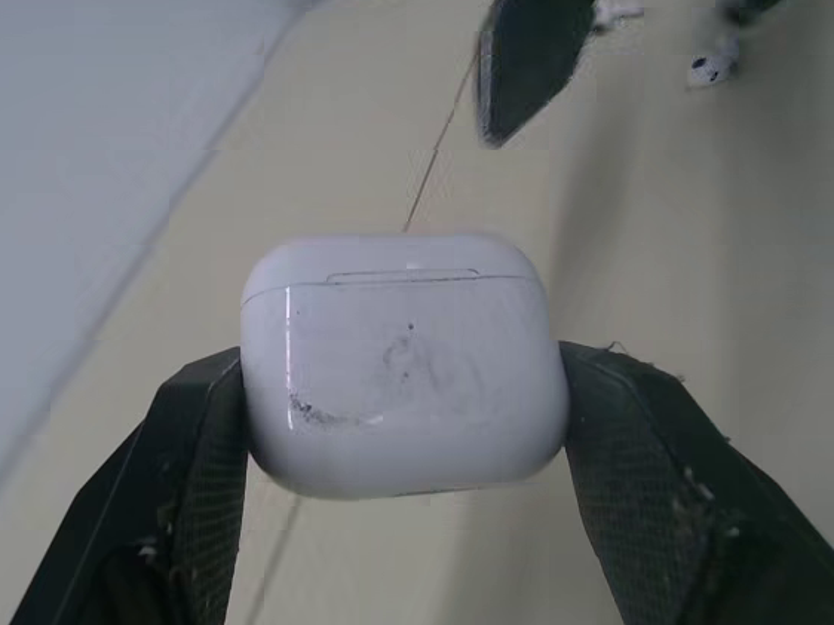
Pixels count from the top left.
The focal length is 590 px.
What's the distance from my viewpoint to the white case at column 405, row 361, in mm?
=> About 83 mm from the camera.
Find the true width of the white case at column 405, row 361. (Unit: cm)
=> I'd put it at 4.9 cm.
